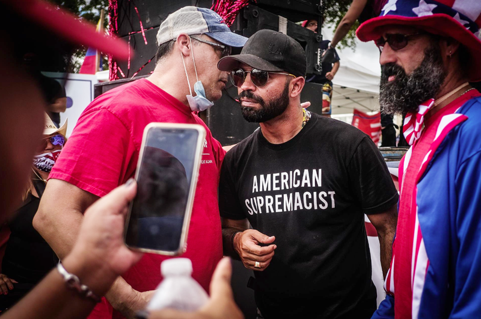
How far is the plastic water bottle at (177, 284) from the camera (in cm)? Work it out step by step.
Endpoints: (151, 298), (208, 298)
Physical span ≈ 10.2 cm
Span in the image = 208 - 151 = 57 px
Focal length ≈ 360 px
Depth = focal length × physical span / span in the image = 360 × 10.2 / 57 = 64.4 cm
